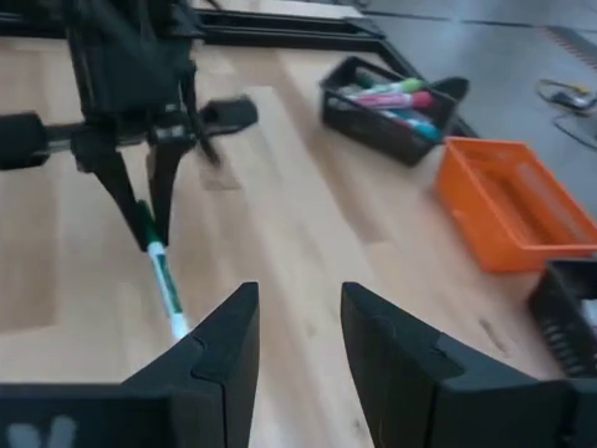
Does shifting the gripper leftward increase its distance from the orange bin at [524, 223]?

yep

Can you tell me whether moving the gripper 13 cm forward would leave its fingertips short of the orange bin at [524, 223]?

yep

